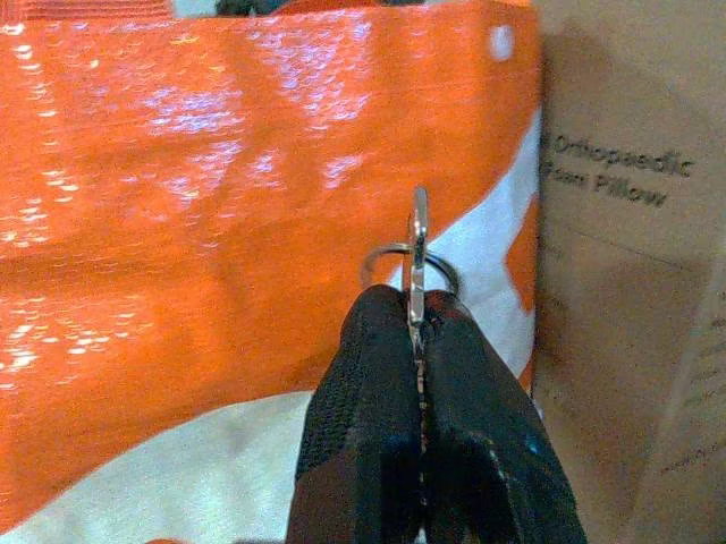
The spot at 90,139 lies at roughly 118 mm from the camera.
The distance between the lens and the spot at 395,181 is 157 mm.
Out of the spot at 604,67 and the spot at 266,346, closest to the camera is the spot at 266,346.
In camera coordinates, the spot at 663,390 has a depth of 214 mm.
